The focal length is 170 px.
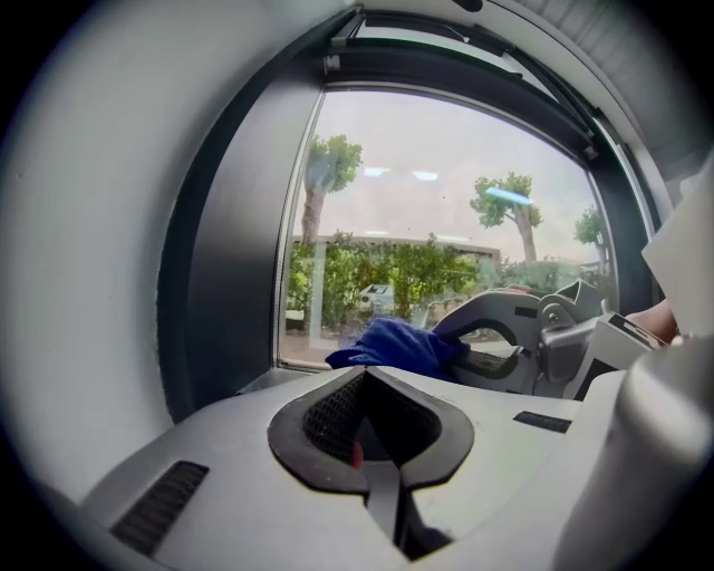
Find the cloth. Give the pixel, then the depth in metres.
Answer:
(391,344), 0.140 metres

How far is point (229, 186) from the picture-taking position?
4.19 inches

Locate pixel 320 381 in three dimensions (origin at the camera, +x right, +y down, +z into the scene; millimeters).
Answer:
(-23, 56, 85)

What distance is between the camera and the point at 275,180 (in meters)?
0.171

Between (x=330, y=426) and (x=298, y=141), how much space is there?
329mm

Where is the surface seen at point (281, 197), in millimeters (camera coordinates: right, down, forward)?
(-103, -108, 194)

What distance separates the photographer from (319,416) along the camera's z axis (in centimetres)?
6.3

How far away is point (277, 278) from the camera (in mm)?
203

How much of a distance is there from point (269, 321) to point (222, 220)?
12.6cm

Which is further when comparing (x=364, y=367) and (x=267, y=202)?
(x=267, y=202)

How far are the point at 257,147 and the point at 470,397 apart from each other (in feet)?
0.823

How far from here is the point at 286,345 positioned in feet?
0.739

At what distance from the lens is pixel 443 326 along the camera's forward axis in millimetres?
146

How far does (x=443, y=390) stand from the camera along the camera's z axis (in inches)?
2.75

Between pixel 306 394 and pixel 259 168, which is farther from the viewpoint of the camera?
pixel 259 168

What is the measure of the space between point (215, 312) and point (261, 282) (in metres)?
0.068

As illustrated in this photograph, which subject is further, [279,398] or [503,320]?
[503,320]

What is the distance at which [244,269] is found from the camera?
0.142 m
